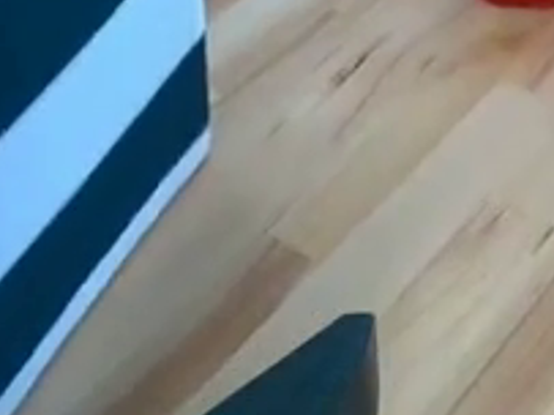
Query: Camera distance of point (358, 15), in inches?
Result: About 22.1 in.
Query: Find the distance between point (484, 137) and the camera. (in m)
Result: The depth is 0.467 m.
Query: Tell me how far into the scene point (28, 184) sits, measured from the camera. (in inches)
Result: The camera is 14.5 in from point (28, 184).
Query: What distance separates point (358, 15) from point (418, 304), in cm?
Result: Close to 22.6 cm.
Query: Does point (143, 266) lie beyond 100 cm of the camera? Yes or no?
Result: no
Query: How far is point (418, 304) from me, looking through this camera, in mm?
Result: Roughly 412 mm.
